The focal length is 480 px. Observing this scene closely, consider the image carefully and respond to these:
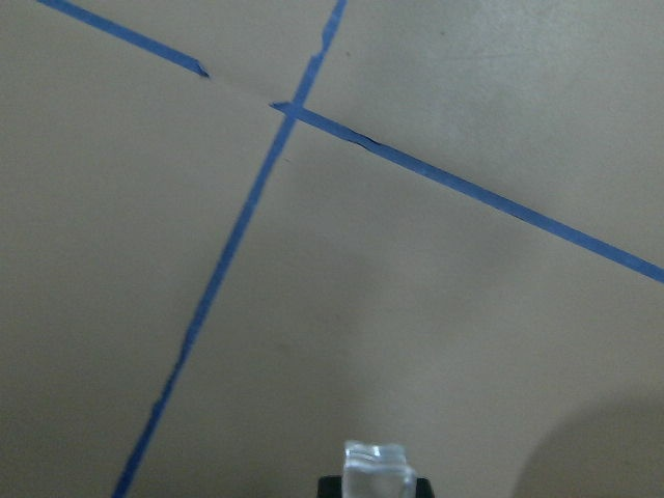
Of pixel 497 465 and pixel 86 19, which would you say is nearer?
pixel 497 465

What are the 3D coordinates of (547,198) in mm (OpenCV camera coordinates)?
(164, -37, 367)

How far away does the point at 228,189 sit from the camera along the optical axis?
380 mm

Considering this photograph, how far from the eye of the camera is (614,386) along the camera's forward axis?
14.25 inches

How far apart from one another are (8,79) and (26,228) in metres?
0.12

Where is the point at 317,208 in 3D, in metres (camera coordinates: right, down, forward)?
(-0.012, -0.031, 0.376)

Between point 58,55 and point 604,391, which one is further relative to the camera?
point 58,55

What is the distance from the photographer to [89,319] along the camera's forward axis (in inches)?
15.11

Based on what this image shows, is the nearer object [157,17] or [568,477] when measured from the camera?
[568,477]

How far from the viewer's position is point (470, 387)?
36.7 cm

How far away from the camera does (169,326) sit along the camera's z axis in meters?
0.38

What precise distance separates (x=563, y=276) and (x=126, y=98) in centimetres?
37.1

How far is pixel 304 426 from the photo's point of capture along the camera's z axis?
0.37m

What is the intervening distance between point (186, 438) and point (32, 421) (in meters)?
0.13

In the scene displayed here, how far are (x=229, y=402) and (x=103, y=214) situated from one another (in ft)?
0.59

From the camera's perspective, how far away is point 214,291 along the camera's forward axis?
0.38 metres

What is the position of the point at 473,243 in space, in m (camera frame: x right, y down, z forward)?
(0.108, -0.003, 0.369)

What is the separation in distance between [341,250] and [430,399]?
133mm

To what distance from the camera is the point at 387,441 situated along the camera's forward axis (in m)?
0.37

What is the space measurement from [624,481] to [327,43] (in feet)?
1.33

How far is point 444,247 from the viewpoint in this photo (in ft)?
1.22
